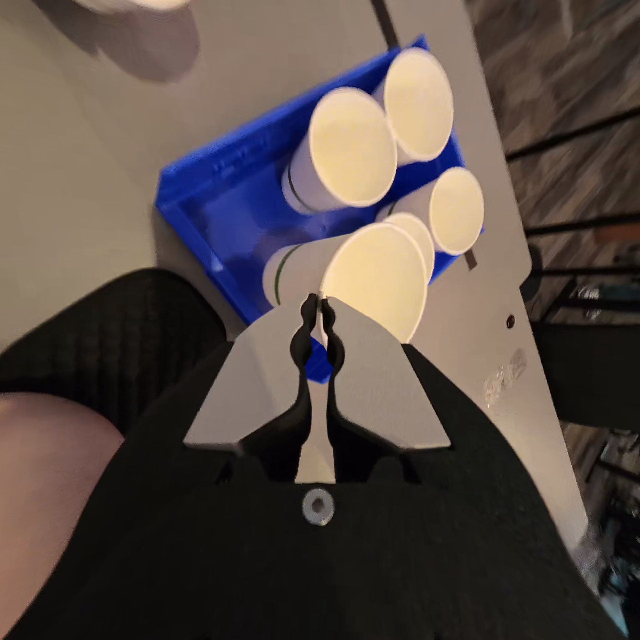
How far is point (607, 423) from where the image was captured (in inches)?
35.97

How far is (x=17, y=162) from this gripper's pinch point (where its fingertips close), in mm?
282

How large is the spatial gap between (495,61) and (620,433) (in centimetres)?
424.0

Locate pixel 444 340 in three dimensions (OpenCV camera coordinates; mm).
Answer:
(226, 37, 488)

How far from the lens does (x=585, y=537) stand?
130.13 inches

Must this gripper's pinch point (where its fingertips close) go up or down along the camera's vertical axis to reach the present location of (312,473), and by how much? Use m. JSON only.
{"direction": "down", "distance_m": 0.237}

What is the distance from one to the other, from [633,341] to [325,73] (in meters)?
0.997

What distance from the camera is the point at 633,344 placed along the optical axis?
0.728 m

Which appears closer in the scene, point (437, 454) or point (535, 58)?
point (437, 454)

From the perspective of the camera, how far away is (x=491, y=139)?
46.9 cm

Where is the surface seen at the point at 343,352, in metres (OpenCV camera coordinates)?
(0.008, 0.011, 0.091)

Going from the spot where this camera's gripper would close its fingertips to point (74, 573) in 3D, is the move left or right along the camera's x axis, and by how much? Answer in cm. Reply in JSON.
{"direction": "left", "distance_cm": 3.9}

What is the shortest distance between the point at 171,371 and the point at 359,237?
23.5 cm

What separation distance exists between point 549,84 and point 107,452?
107.52 inches

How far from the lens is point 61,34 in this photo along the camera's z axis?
0.718 feet

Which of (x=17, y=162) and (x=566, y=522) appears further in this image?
(x=566, y=522)

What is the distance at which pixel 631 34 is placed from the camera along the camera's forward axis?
6.968 ft

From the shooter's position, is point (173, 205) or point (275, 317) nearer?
point (275, 317)

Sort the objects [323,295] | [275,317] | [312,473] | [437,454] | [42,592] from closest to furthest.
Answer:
[42,592] < [437,454] < [275,317] < [323,295] < [312,473]

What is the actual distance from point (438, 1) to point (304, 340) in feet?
1.849

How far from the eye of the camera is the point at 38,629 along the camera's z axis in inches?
1.52

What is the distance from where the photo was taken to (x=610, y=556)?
3851 mm

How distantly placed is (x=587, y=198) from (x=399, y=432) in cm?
309.9

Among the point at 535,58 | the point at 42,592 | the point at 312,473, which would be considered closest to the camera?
the point at 42,592

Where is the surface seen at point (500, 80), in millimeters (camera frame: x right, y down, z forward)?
(1004, -1333, 1496)

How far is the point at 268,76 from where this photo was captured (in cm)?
29.4

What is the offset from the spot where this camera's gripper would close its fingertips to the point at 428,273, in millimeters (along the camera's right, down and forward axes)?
(119, -41, 150)
